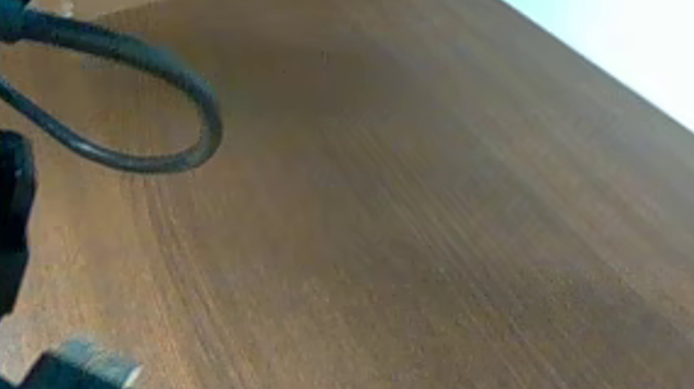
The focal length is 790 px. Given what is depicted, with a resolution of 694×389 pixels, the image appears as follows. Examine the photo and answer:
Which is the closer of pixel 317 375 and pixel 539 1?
pixel 317 375

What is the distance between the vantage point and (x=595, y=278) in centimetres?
52.5

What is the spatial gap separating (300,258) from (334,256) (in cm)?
2.4

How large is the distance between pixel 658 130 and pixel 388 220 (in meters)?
0.238

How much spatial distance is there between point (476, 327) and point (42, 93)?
0.498 meters

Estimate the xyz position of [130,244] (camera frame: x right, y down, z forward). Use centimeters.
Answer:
(-16.3, 3.8, 58.4)

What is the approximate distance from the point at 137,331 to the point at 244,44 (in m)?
0.385

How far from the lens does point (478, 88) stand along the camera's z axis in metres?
0.713

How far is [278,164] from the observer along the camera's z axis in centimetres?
65.1

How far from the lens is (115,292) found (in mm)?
546

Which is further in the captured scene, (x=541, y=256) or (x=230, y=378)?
(x=541, y=256)

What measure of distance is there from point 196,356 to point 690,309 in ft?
1.023

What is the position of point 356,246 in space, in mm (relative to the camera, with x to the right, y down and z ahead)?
(6, 38, 567)

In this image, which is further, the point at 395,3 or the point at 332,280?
the point at 395,3

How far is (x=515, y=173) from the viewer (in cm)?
61.6

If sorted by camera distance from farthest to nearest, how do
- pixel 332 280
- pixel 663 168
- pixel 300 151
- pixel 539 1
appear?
pixel 539 1 > pixel 300 151 > pixel 663 168 > pixel 332 280

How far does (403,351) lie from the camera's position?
19.29 inches

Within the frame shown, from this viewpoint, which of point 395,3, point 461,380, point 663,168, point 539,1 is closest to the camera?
point 461,380

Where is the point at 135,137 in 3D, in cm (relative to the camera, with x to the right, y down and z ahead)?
(-18.7, -5.0, 69.3)

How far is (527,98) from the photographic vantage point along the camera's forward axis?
2.285 feet

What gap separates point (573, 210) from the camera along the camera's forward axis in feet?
1.898

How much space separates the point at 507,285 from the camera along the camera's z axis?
52.7 cm

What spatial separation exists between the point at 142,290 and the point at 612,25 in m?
0.448
